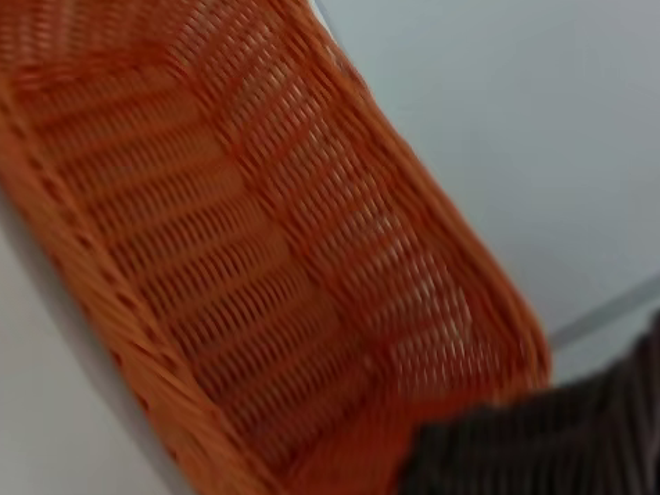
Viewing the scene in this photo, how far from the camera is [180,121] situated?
0.508 m

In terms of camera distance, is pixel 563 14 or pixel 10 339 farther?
pixel 563 14

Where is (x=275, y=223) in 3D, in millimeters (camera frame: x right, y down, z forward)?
(-34, -15, 515)

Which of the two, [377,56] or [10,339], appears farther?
[377,56]

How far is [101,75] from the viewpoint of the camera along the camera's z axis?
487mm

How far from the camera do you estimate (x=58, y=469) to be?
356mm

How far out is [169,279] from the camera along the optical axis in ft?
1.486

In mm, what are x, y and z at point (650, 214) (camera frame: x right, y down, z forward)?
(214, -22, 567)

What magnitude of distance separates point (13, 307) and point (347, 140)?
0.217m

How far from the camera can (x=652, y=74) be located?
544 mm

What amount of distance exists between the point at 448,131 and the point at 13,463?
15.19 inches

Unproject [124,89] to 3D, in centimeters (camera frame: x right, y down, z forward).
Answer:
(-12.1, -9.3, 49.2)

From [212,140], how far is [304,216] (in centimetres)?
7.4

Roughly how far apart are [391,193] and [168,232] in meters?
0.134

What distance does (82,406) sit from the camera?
37.4 cm

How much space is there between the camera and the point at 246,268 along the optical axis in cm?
48.9

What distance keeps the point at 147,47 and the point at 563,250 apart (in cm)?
31.8

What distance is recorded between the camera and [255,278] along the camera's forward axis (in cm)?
49.0

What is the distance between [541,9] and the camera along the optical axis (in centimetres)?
57.0

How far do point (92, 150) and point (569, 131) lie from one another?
1.052 ft
